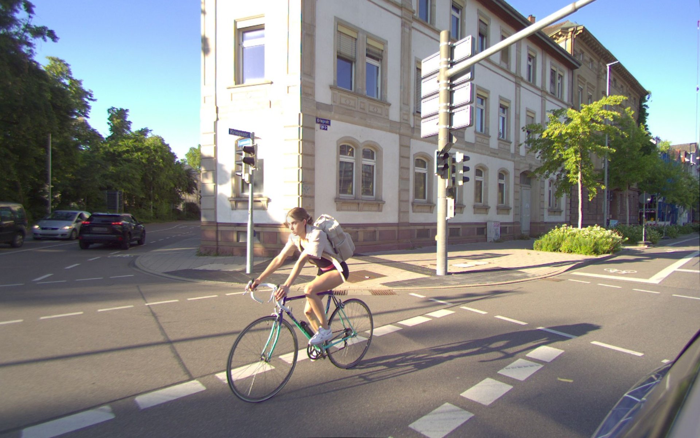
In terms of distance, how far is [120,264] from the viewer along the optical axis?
1099 cm

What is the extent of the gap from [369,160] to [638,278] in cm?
856

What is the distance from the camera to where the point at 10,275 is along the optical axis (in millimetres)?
8830

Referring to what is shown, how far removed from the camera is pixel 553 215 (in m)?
24.5

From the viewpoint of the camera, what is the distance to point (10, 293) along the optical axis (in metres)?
6.78

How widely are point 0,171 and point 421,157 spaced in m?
30.9

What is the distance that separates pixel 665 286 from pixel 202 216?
1300cm

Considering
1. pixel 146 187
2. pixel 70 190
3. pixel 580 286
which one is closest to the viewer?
pixel 580 286

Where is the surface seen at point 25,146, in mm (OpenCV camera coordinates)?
(-24294, -4980, 27522)

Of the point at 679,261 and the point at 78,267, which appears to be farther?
the point at 679,261

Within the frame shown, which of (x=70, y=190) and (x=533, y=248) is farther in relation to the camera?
(x=70, y=190)

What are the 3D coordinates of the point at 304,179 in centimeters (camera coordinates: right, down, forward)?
(-127, -107, 1139)

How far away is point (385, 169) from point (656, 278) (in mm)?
8494

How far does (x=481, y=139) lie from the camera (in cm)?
1849

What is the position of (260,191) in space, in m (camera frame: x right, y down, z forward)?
(-2.84, -0.76, 12.09)

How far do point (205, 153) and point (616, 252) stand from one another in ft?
54.6

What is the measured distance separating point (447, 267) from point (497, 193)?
1190 cm

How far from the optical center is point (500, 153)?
1973 centimetres

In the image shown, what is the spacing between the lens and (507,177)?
20.7 meters

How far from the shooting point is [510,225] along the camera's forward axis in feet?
67.3

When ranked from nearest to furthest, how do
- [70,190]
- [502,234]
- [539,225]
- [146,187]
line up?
[502,234] < [539,225] < [70,190] < [146,187]

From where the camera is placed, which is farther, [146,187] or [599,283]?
[146,187]

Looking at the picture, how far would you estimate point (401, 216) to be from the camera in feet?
47.1
